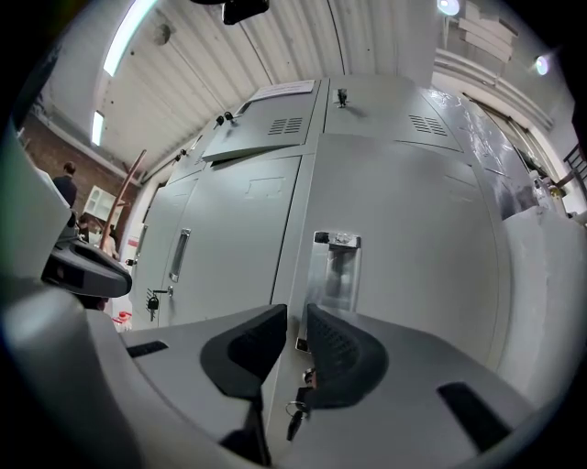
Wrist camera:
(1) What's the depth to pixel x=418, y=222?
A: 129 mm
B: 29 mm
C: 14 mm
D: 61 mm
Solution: A
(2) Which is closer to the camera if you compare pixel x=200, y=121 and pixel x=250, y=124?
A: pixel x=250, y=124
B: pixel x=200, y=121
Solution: A
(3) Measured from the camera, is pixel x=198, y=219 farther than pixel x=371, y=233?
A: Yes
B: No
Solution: A
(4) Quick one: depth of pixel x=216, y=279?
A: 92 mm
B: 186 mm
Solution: B
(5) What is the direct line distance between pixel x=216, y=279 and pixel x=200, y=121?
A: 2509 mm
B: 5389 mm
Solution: A
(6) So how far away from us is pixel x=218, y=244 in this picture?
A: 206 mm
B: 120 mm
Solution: A
